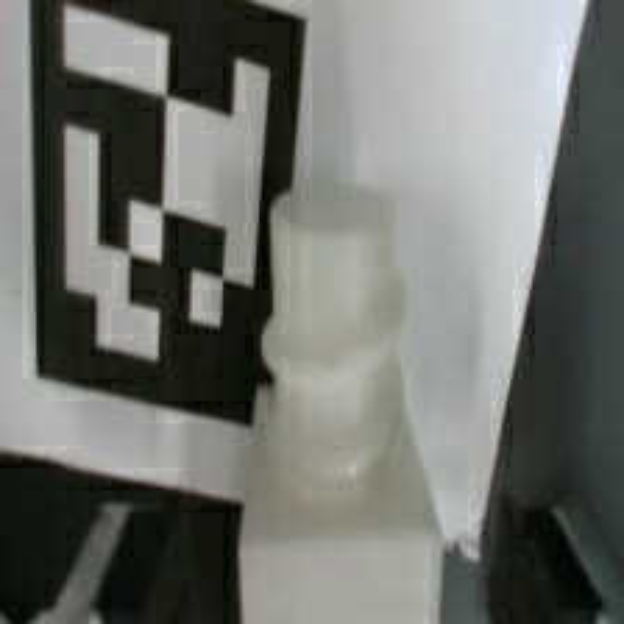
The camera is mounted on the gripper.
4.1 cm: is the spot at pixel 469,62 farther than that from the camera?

Yes.

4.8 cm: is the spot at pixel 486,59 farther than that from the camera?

Yes.

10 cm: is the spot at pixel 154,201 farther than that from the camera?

No.

